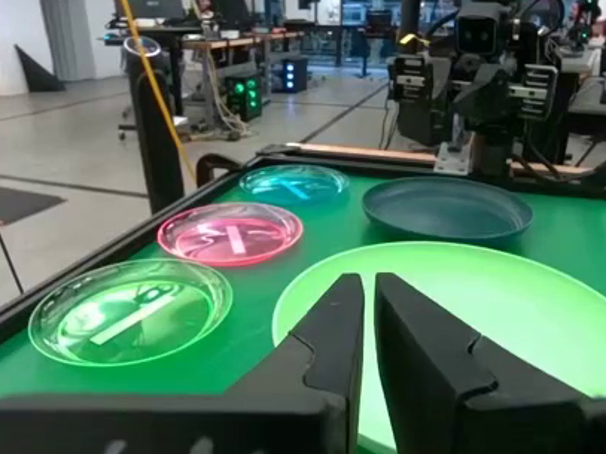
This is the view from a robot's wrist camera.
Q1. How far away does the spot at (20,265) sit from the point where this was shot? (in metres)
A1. around 2.253m

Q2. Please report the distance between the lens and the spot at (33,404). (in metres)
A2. around 0.035m

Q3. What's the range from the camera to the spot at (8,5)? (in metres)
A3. around 5.473m

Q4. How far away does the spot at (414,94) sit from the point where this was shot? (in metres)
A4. around 0.574m

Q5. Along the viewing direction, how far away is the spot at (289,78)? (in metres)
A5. around 5.687m

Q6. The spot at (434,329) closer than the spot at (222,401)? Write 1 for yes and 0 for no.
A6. 0

